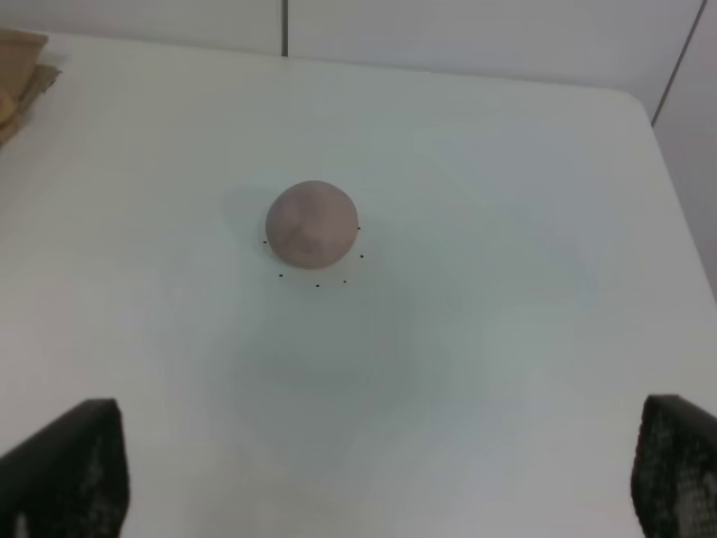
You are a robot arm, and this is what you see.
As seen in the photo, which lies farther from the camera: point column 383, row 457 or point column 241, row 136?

Point column 241, row 136.

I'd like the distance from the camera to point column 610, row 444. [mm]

431 mm.

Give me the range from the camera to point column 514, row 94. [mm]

686 mm.

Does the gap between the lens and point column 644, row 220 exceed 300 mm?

Yes.

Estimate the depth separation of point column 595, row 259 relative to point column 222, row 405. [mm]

108 mm.

